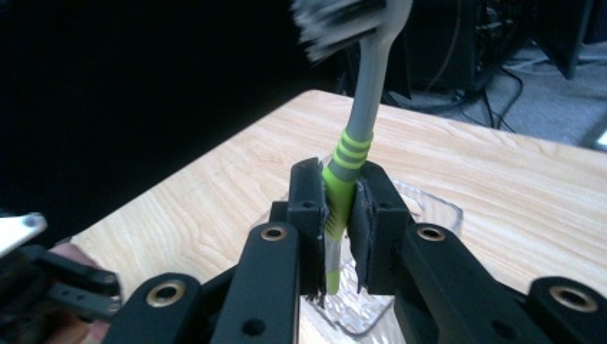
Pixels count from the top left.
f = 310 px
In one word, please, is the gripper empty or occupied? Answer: Occupied
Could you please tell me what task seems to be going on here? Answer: Picking up or placing a toothbrush
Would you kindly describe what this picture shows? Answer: A black gripper holds a grey and green toothbrush with its bristles at the top, above a clear plastic container on a light wooden table.
If I'm looking through this camera, how far away is the green handle @ (338, 188)? (in mm) Reply in plain English. Answer: The depth is 92 mm.
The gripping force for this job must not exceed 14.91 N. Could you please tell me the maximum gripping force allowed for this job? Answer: 14.91 N
